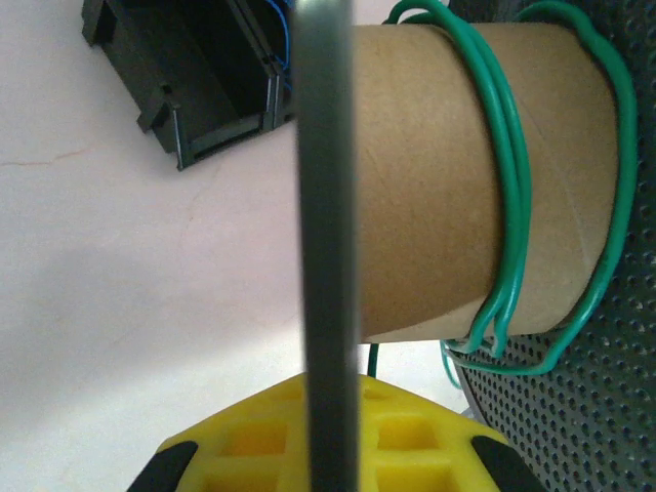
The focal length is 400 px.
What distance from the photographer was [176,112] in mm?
335

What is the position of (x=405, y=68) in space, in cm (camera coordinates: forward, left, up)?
(8.4, -1.6, 3.7)

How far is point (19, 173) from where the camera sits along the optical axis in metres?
0.32

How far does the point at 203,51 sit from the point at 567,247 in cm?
45.2

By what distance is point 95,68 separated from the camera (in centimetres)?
37.3

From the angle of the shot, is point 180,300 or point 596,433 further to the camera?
point 180,300

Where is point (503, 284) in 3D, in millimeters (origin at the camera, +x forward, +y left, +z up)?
(88, -39, -9)

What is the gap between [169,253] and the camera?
38.3 centimetres

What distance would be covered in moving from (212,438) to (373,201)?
0.05m

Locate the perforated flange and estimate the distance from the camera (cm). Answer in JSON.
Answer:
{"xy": [574, 410], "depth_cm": 10.4}

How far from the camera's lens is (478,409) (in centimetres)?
15.7

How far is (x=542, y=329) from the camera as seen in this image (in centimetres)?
10.5

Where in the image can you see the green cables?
(507, 205)

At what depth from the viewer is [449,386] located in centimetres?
59.6

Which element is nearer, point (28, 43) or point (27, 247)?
point (27, 247)

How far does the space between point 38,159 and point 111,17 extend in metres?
0.14

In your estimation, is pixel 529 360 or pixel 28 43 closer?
pixel 529 360

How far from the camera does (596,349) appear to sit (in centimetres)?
9.6
